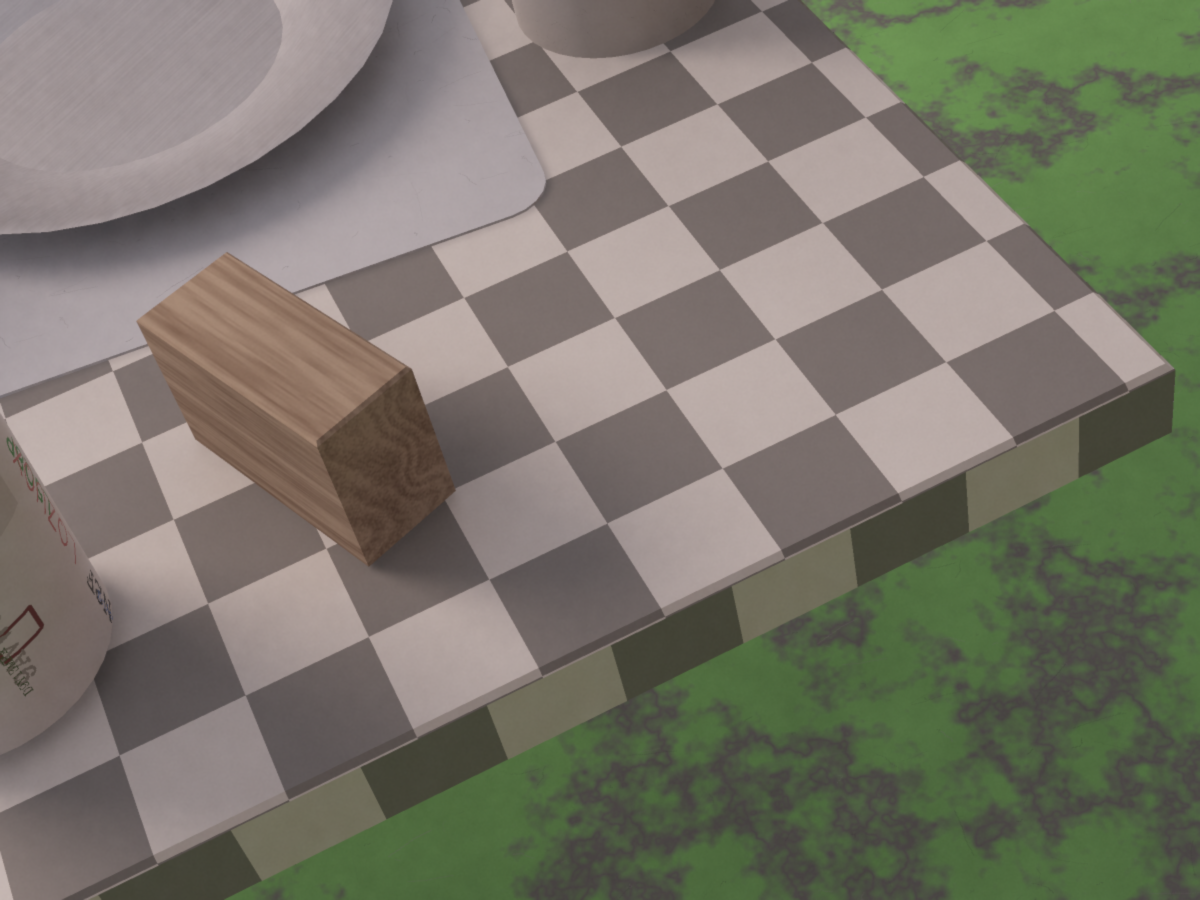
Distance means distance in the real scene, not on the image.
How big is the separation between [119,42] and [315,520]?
25.7 cm

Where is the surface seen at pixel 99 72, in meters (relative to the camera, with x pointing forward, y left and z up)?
(0.683, 0.177, 0.133)

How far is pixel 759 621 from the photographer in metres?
0.507

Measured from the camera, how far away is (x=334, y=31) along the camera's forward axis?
660mm

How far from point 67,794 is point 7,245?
0.731ft

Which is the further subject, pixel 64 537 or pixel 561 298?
pixel 561 298

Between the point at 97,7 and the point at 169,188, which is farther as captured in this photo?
the point at 97,7

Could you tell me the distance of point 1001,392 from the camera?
1.692 ft

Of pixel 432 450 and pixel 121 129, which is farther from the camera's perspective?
pixel 121 129

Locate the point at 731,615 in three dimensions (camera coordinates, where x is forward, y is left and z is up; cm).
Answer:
(50.0, -3.4, -4.3)

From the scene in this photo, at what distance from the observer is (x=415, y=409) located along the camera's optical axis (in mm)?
499

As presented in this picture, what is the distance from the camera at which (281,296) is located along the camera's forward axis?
0.516 metres

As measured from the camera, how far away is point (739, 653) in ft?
4.205

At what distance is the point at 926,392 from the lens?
0.521 metres

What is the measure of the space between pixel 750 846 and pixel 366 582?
28.42 inches

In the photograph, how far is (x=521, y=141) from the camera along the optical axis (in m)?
0.621

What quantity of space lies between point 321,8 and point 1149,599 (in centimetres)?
77.7

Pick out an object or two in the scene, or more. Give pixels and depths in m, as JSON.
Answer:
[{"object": "block", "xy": [300, 406], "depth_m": 0.487}]
